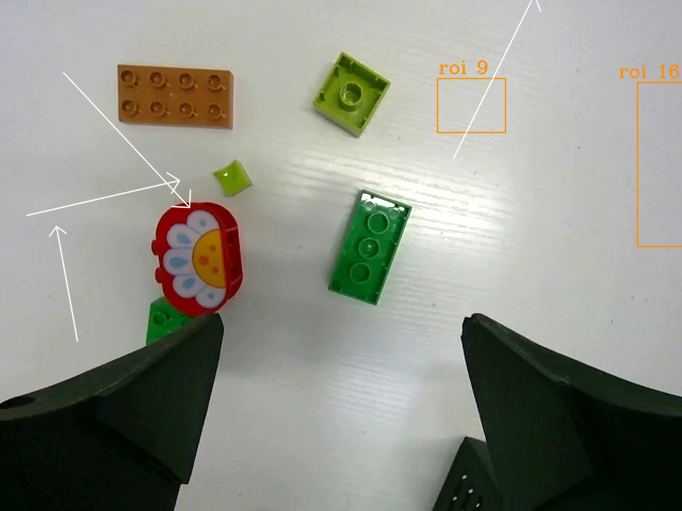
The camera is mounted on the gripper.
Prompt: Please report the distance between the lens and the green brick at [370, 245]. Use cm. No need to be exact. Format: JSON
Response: {"estimate_cm": 26}

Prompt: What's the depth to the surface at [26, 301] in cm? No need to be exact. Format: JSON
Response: {"estimate_cm": 26}

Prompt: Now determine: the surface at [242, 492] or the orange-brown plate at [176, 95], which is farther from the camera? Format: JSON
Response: {"estimate": "surface at [242, 492]"}

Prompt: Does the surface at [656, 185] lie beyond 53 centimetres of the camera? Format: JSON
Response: {"estimate": false}

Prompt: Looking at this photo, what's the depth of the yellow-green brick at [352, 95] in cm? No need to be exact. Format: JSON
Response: {"estimate_cm": 24}

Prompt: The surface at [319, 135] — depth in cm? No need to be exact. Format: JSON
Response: {"estimate_cm": 25}

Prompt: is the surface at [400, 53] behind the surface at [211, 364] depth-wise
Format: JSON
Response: {"estimate": true}

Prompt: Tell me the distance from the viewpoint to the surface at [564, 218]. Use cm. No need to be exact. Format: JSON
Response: {"estimate_cm": 27}

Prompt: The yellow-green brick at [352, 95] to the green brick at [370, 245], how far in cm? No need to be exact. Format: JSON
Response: {"estimate_cm": 9}

